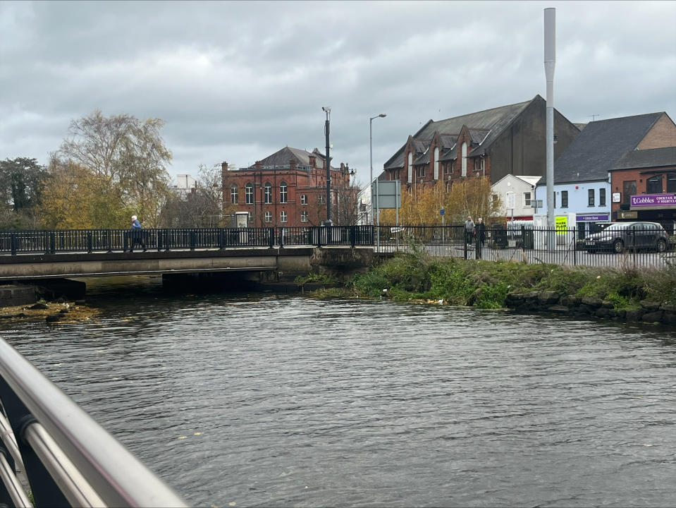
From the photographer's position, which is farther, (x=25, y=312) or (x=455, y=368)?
(x=25, y=312)

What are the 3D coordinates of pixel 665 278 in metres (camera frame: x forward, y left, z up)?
(19.22, -8.35, -0.62)

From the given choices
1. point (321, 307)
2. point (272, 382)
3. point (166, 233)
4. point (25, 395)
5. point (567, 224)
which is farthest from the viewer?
point (567, 224)

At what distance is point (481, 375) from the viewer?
12305mm

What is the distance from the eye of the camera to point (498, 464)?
7.76 m

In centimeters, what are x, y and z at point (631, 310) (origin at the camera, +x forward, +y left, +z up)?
(1922, -750, -145)

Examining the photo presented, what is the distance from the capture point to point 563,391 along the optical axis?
433 inches

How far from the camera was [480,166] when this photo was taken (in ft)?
257

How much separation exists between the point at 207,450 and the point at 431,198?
64.3 m

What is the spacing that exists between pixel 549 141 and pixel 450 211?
1416 inches

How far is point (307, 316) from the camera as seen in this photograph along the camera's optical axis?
21531mm

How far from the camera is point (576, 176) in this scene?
6406 cm

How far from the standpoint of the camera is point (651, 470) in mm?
7555

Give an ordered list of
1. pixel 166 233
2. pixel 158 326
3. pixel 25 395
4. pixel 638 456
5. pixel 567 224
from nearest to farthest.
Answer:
pixel 25 395 < pixel 638 456 < pixel 158 326 < pixel 166 233 < pixel 567 224

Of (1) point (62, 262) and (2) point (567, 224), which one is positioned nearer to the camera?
(1) point (62, 262)

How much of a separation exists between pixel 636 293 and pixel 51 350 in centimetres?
1464

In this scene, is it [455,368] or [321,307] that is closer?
[455,368]

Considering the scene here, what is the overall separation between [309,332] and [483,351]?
15.5 feet

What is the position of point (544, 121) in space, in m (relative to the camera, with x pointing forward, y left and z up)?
(77.38, -21.22, 13.65)

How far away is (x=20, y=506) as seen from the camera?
2166 mm

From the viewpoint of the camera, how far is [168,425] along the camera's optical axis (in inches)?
370

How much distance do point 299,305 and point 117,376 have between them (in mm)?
12821

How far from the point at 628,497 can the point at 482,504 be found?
4.45ft
